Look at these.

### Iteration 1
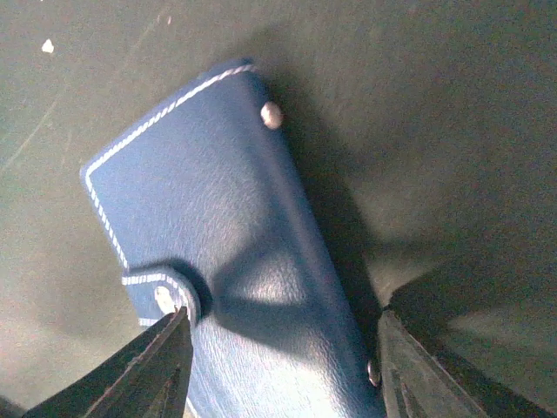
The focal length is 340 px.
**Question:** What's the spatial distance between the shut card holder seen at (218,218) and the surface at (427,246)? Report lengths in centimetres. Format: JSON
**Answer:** {"result_cm": 6}

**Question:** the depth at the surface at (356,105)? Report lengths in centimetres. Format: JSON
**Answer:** {"result_cm": 8}

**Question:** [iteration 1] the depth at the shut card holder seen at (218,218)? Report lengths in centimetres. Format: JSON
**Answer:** {"result_cm": 9}

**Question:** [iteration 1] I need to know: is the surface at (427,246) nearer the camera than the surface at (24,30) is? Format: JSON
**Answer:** {"result": true}


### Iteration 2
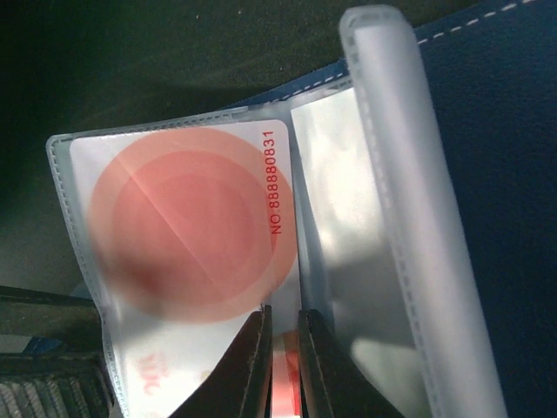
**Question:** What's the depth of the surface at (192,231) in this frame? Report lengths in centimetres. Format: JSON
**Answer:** {"result_cm": 9}


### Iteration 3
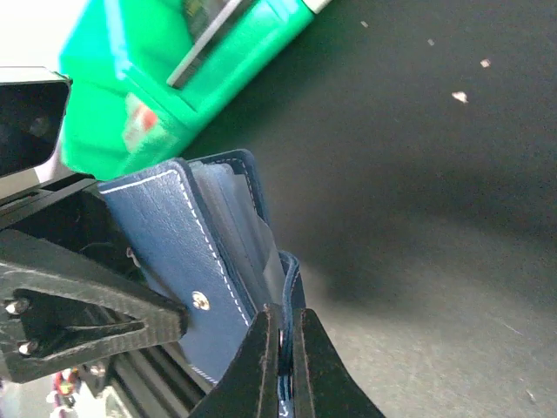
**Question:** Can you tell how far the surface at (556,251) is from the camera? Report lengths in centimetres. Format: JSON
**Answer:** {"result_cm": 14}

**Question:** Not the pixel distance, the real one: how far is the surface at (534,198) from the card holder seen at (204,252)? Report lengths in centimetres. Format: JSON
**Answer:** {"result_cm": 14}

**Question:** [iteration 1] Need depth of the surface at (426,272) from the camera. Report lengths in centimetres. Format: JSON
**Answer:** {"result_cm": 9}

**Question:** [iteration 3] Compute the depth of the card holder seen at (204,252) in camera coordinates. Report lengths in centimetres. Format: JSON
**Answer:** {"result_cm": 11}

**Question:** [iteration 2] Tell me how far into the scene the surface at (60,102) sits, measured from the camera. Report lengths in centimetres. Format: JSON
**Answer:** {"result_cm": 12}

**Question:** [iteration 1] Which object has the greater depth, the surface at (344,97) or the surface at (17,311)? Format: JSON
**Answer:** {"result": "surface at (17,311)"}

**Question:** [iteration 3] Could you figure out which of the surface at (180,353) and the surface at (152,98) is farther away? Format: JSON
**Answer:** {"result": "surface at (180,353)"}

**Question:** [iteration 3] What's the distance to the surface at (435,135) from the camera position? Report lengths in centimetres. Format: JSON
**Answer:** {"result_cm": 17}

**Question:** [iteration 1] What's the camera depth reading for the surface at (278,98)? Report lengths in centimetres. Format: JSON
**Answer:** {"result_cm": 9}

